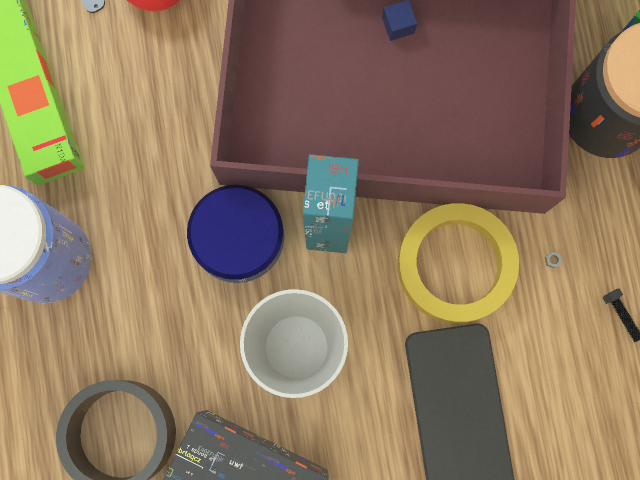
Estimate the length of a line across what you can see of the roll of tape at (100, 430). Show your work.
Physical size ≈ 9.8 cm
Endpoints: (57, 430), (175, 430)
Size in the image = 175 - 57 = 118 px
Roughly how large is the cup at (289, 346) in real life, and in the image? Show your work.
Physical size ≈ 8.6 cm
Endpoints: (255, 381), (331, 306)
Size in the image = √((331 - 255)² + (381 - 306)²) = 107 px
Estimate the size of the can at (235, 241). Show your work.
Physical size ≈ 8.6 cm
Endpoints: (235, 185), (235, 282)
Size in the image = 282 - 185 = 97 px
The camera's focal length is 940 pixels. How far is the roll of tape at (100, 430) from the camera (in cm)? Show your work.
Distance from the camera = focal length × physical size / size in the image = 940 × 9.8 / 118 = 78.1 cm
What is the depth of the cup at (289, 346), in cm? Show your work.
Distance from the camera = focal length × physical size / size in the image = 940 × 8.6 / 107 = 75.6 cm
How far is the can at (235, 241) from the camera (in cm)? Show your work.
Distance from the camera = focal length × physical size / size in the image = 940 × 8.6 / 97 = 83.3 cm
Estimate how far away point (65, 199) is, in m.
0.862
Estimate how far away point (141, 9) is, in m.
0.890
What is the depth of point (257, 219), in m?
0.823
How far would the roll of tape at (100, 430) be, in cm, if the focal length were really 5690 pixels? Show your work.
Distance from the camera = focal length × physical size / size in the image = 5690 × 9.8 / 118 = 472.6 cm
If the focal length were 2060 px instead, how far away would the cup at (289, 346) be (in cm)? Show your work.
Distance from the camera = focal length × physical size / size in the image = 2060 × 8.6 / 107 = 165.6 cm
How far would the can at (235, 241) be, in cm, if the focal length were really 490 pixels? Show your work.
Distance from the camera = focal length × physical size / size in the image = 490 × 8.6 / 97 = 43.4 cm
